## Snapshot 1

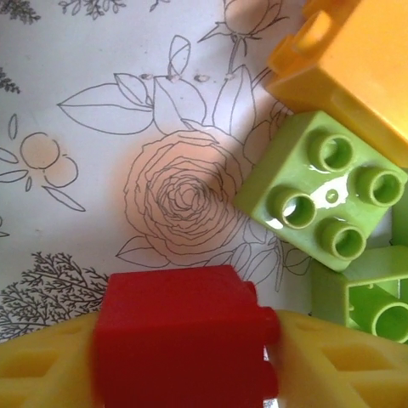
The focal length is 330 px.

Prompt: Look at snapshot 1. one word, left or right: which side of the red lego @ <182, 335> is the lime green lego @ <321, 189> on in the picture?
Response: Right.

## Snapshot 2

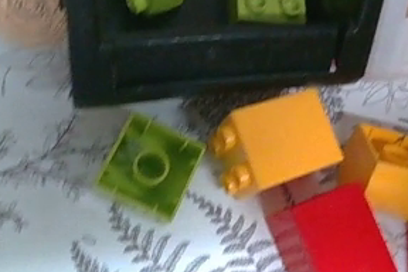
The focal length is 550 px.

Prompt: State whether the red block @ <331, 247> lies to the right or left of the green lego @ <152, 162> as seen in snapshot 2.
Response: Right.

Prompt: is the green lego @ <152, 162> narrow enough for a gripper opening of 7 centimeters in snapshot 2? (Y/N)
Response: Y.

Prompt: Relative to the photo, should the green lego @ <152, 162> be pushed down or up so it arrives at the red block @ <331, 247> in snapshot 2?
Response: Down.

